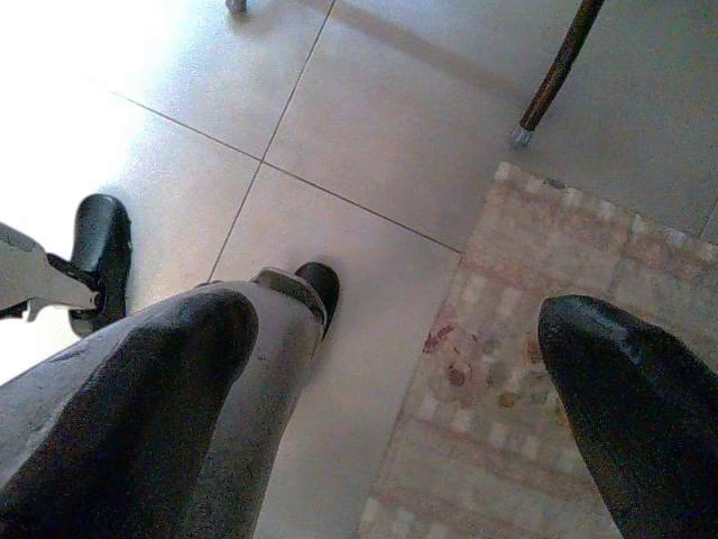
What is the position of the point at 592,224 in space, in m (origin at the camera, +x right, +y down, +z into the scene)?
(0.312, -0.060, 0.599)

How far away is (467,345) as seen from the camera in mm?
607

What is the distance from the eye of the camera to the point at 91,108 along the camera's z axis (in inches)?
22.99

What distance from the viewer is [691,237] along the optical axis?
0.600 metres

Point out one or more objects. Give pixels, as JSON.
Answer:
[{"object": "rug", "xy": [539, 371]}]

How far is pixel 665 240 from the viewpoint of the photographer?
600mm

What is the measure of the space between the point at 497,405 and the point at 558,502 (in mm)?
158

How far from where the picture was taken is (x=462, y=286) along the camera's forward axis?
0.604 meters

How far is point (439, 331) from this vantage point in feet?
1.988

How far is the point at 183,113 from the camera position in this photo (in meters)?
0.586

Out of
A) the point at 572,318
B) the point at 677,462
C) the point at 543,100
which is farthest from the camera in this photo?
the point at 543,100

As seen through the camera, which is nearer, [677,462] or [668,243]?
[677,462]

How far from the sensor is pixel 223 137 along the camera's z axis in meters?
0.588

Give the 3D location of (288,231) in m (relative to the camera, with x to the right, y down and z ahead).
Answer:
(-0.094, -0.049, 0.595)

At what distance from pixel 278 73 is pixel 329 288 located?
0.288 meters

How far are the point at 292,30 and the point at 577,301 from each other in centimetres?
59.8

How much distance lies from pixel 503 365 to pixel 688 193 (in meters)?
0.339
